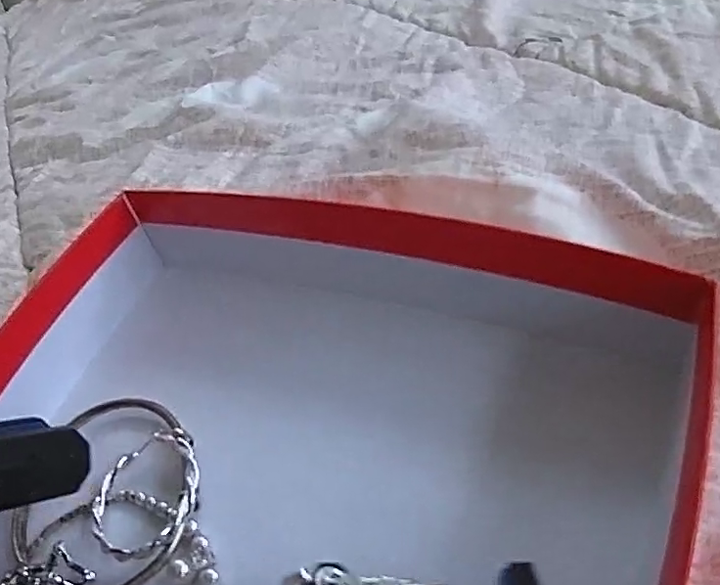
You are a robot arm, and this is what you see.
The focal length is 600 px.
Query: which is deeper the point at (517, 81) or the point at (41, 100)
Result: the point at (41, 100)
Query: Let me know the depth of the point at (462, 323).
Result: 0.180 meters
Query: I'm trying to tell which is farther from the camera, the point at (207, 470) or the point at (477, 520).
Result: the point at (207, 470)
